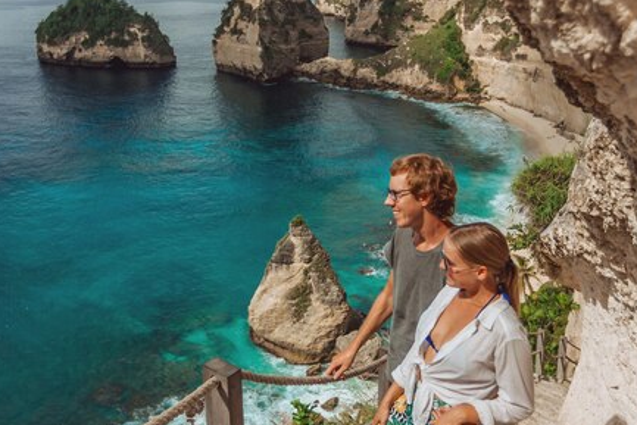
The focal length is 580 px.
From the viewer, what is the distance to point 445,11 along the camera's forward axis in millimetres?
79727

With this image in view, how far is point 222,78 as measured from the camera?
7044cm

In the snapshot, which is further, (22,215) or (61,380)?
(22,215)

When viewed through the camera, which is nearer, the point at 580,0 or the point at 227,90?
the point at 580,0

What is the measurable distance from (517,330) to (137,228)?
97.7 feet

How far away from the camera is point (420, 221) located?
4.51 metres

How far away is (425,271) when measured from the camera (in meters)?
4.59

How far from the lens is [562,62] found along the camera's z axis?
11.2ft

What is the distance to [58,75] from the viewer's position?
2744 inches

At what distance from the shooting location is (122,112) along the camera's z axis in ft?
179

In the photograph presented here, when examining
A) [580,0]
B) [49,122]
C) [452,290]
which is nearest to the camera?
[580,0]

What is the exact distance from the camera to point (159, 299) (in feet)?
81.4

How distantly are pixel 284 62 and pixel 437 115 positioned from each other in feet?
79.7

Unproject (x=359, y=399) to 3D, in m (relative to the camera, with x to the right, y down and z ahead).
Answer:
(1.27, 5.92, 19.05)

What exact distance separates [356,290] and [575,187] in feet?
65.0

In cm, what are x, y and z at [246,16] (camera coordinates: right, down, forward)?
(-870, -2365, 6836)

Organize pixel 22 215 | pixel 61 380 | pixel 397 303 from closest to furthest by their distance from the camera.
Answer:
pixel 397 303 → pixel 61 380 → pixel 22 215

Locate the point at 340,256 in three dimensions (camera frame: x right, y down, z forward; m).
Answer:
(1.02, 2.11, 28.42)

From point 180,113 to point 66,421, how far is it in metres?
40.2

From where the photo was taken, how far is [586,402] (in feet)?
21.2

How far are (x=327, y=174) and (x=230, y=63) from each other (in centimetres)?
3830

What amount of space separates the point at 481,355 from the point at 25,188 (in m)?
37.2

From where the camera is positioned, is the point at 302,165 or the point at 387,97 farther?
the point at 387,97
